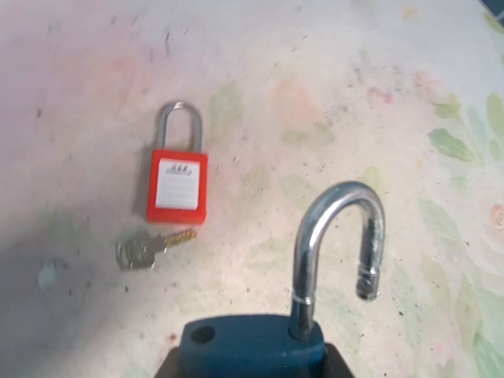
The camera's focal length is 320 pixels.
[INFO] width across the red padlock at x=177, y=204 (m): 0.04
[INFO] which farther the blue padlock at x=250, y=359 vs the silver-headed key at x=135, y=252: silver-headed key
